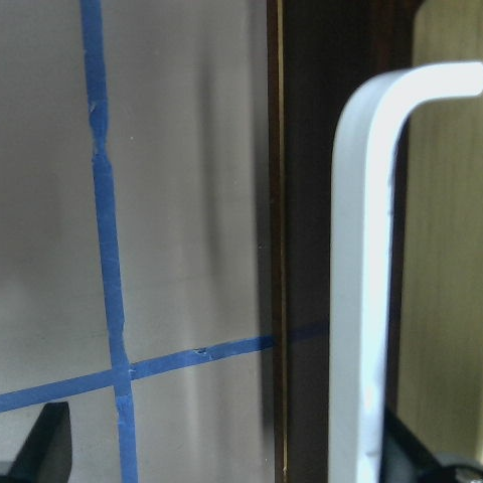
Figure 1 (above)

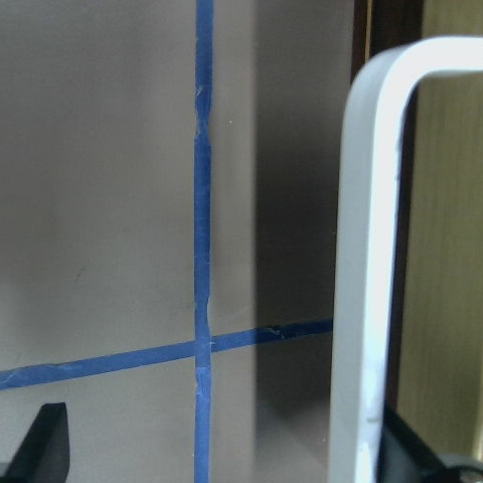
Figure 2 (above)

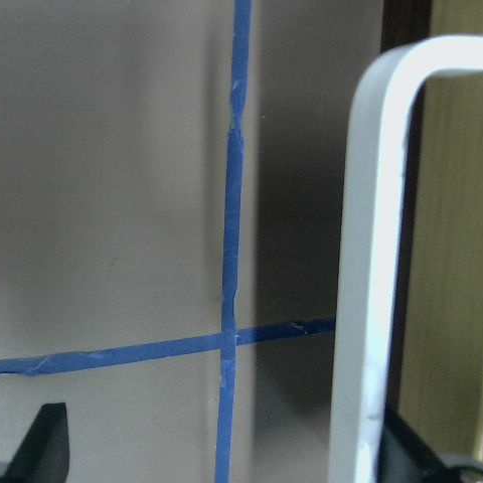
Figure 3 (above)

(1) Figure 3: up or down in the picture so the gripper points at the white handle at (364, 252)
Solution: up
